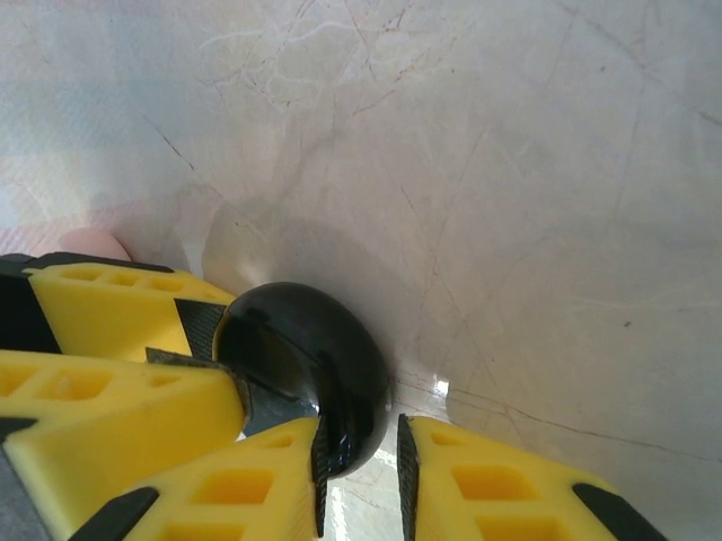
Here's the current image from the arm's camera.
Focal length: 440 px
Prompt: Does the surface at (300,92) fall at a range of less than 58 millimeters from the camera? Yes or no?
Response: No.

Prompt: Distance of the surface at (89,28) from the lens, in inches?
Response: 5.7

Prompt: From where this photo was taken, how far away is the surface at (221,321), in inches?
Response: 4.2

